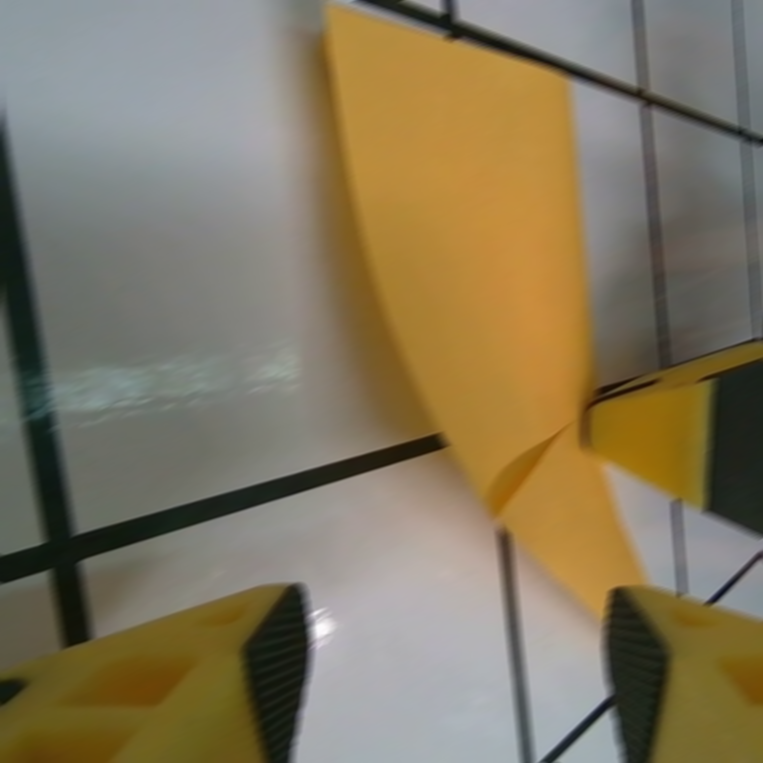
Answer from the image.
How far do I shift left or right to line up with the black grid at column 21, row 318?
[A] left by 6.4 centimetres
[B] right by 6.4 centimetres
A
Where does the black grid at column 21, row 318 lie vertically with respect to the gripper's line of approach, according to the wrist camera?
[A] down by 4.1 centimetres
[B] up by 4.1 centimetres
B
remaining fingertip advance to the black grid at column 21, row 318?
1.6 centimetres.
